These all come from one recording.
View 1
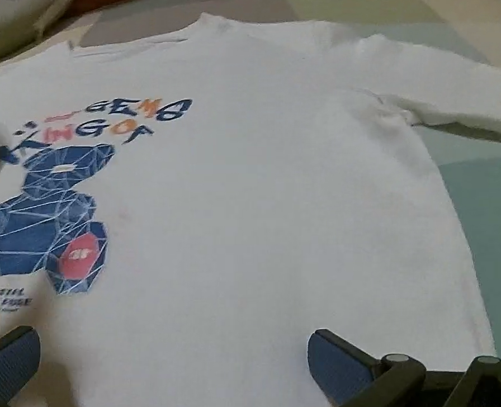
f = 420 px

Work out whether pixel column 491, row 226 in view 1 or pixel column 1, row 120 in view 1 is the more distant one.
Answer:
Pixel column 1, row 120 in view 1.
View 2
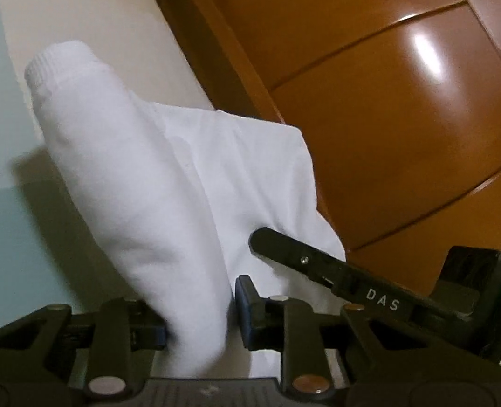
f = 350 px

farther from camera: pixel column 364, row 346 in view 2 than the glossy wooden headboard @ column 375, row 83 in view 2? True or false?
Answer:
False.
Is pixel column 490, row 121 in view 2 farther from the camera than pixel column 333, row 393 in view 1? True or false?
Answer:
True.
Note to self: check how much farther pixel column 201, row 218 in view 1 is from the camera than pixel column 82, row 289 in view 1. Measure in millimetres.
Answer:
26mm.
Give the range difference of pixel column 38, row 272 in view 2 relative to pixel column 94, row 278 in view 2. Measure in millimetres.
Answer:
-31mm.
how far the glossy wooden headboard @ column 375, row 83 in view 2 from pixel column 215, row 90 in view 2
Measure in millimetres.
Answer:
241mm.
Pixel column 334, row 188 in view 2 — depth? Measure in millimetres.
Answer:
497mm.
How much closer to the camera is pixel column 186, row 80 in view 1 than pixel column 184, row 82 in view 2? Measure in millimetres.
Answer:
111mm.
